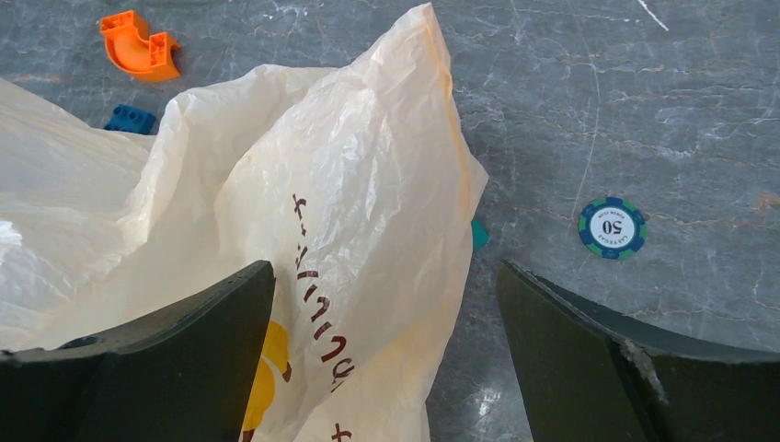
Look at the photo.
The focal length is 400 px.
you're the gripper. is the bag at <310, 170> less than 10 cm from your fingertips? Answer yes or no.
Yes.

